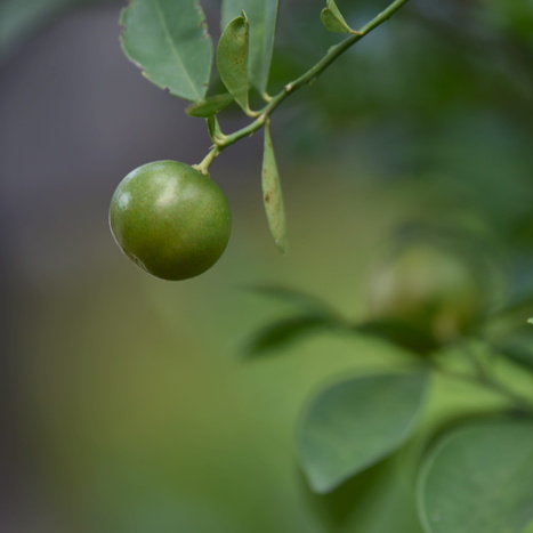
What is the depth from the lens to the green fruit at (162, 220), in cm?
72.8
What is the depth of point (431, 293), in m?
0.965
